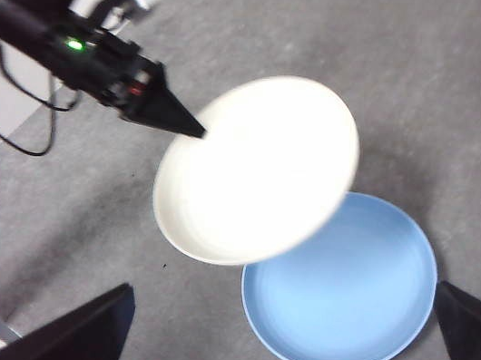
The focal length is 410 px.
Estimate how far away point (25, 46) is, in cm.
32.9
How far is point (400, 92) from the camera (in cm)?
58.5
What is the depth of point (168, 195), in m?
0.39
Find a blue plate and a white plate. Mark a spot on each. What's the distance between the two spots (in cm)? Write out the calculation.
Blue plate: pixel (336, 305), depth ≈ 42.3 cm
White plate: pixel (245, 191), depth ≈ 38.8 cm
Offset across the image ≈ 14.8 cm
Depth offset = 42.3 - 38.8 = 3.5 cm
Distance = sqrt(offset across the image^2 + depth offset^2) = sqrt(14.8^2 + 3.5^2) = 15.2 cm
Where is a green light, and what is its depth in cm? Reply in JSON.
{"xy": [73, 43], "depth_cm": 33.4}
